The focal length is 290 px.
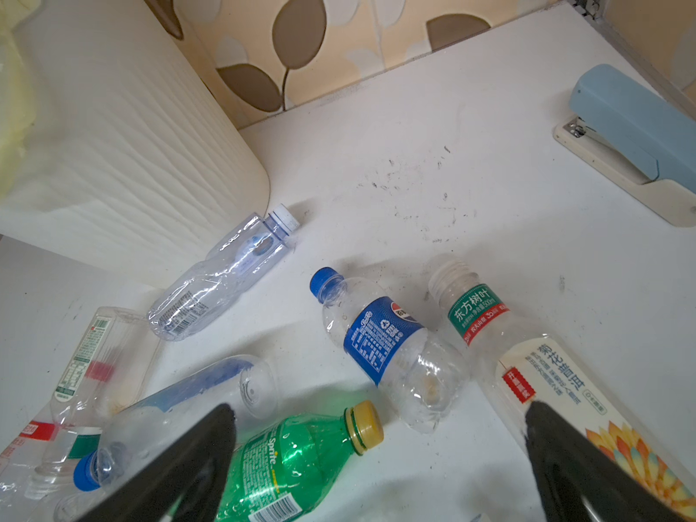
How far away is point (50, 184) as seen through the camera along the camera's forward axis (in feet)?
0.80

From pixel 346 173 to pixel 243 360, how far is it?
0.24 m

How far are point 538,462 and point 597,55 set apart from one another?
45.1 cm

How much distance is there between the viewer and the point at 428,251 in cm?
29.7

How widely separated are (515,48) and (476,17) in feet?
0.30

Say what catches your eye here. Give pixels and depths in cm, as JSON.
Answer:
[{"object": "green bottle", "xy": [298, 455], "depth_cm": 21.4}, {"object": "capless bottle", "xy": [537, 375], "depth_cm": 16.8}, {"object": "pale blue stapler", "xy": [659, 144], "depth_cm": 20.5}, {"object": "blue-labelled bottle", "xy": [383, 344], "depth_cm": 21.6}]

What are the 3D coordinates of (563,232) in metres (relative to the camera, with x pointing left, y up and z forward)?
(-0.201, 0.025, 0.252)

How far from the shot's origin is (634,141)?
0.722ft

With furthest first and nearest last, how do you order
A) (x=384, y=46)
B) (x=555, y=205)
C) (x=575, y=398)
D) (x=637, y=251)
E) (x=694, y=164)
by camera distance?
(x=384, y=46), (x=555, y=205), (x=637, y=251), (x=694, y=164), (x=575, y=398)

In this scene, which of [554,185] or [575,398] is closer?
[575,398]

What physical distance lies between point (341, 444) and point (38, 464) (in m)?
0.30

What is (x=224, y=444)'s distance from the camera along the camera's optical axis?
0.317ft

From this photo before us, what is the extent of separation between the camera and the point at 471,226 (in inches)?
11.42

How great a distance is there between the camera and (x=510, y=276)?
0.26 meters

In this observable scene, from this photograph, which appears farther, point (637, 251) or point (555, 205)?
point (555, 205)

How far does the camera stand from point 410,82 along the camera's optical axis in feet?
1.41

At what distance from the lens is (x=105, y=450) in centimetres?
27.4

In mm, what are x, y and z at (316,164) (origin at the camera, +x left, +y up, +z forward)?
(42, 130, 424)
